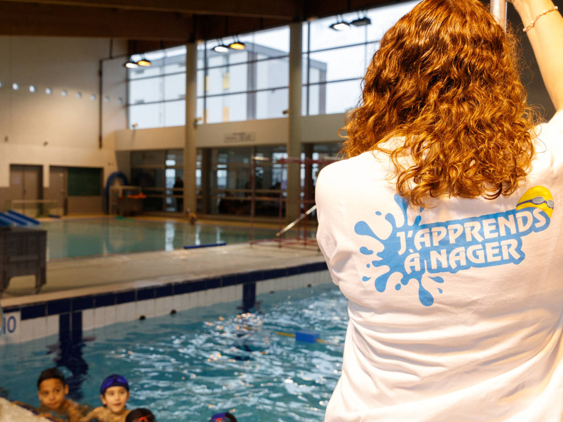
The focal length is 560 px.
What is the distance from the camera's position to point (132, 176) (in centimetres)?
2248

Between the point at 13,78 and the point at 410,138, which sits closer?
the point at 410,138

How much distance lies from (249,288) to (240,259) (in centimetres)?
153

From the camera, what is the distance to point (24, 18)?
9.93m

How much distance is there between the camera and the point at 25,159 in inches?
765

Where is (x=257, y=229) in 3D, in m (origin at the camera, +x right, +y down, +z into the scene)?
(-0.70, 0.51, 15.82)

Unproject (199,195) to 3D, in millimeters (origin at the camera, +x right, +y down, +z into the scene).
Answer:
(-2935, -543, 19904)

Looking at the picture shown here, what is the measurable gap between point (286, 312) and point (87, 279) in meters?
2.30

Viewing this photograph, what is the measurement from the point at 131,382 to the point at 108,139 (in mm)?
19342

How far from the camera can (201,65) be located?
19.6 meters

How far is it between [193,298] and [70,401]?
2746 mm

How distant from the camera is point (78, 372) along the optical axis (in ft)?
13.8

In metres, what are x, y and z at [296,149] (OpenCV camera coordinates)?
(0.42, -1.82, 16.56)

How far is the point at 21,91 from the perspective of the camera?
19197 mm

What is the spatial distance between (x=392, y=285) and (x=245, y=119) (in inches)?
705

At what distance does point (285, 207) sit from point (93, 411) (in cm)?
1359

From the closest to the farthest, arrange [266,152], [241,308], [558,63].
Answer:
[558,63] → [241,308] → [266,152]

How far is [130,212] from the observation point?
20.8 metres

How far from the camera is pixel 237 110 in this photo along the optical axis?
18.8 meters

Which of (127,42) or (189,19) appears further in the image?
(127,42)

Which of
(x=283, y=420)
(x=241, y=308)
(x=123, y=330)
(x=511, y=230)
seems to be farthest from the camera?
(x=241, y=308)

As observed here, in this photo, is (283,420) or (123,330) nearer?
(283,420)

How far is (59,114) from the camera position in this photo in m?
20.4
